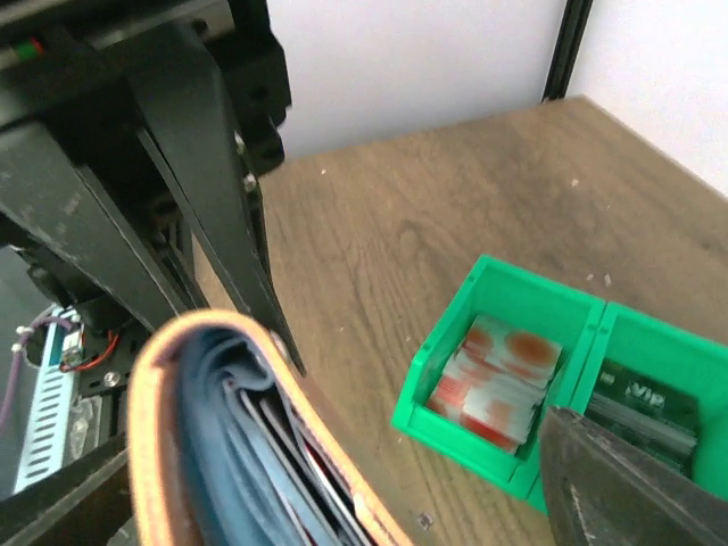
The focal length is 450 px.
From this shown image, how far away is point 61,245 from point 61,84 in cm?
3.5

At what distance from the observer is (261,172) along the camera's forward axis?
164 millimetres

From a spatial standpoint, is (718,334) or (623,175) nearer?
(718,334)

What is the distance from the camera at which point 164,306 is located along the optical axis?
0.330 ft

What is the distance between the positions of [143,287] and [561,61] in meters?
0.89

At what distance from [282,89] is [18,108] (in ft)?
0.26

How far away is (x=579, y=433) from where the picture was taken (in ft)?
0.26

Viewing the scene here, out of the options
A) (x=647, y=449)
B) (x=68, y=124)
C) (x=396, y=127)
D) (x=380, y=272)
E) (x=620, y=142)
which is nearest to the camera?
(x=68, y=124)

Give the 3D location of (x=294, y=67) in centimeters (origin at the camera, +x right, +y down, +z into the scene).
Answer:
(-10.4, -31.5, 67.7)

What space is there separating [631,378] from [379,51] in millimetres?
579

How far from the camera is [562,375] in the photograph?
1.202ft

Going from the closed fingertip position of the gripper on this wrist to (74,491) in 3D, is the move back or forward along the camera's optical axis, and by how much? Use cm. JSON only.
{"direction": "back", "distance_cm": 3.6}

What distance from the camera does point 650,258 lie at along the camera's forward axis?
20.84 inches

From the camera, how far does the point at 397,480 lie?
38.0 cm

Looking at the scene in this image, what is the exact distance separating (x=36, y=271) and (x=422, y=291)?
1.261 ft

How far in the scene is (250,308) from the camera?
105mm

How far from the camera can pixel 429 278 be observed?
0.53 metres

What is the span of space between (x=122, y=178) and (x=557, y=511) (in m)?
0.14

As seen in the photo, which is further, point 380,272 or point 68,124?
point 380,272

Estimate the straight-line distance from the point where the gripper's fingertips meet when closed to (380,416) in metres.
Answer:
0.34

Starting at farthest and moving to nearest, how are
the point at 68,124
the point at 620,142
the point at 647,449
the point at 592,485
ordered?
the point at 620,142, the point at 647,449, the point at 68,124, the point at 592,485

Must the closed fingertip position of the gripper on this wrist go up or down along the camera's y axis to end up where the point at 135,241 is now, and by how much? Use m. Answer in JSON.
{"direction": "up", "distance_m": 0.041}

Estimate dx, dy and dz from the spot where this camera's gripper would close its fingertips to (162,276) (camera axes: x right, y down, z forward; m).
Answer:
(-0.047, -0.034, 0.006)

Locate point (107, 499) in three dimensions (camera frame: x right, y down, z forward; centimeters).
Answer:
(-3.8, 3.4, 6.5)

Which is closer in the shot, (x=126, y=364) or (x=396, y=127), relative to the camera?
(x=126, y=364)

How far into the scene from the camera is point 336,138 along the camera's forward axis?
2.572 ft

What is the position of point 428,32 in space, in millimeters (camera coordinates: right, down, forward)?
(106, -383, 701)
